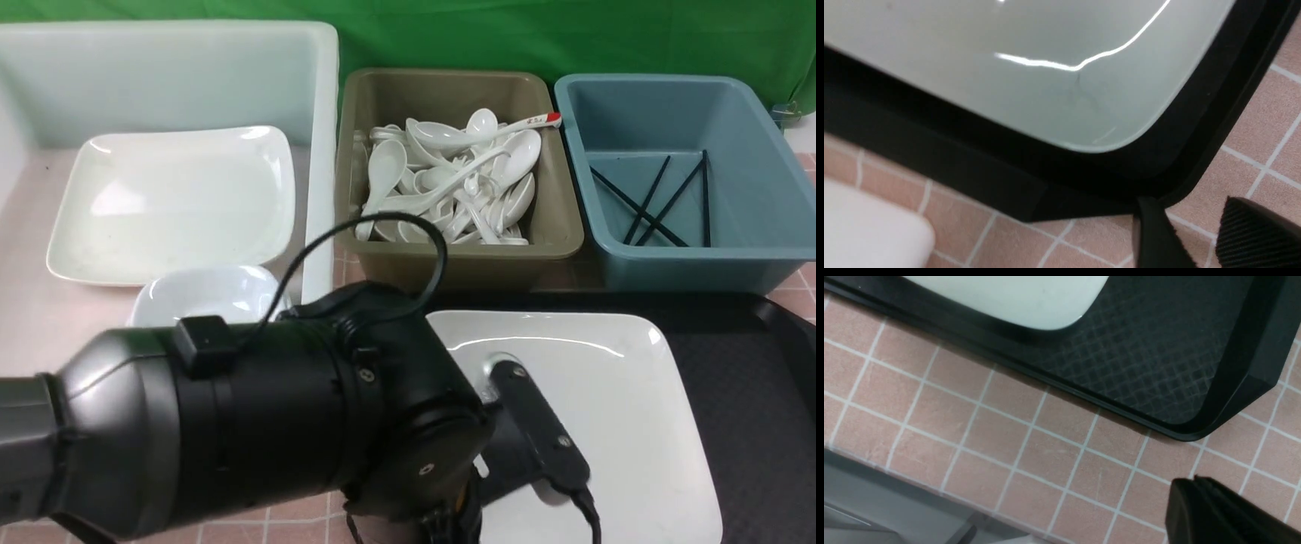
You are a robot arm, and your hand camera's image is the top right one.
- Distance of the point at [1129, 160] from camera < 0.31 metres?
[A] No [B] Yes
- B
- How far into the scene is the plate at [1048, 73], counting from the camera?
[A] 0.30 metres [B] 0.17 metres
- B
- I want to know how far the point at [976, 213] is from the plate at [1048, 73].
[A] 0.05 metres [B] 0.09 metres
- B
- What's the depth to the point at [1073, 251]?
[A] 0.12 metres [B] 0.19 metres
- B
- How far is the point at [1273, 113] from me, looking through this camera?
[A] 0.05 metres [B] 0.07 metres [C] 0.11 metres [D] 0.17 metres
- D
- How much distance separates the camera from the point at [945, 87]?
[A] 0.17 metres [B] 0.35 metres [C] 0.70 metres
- A
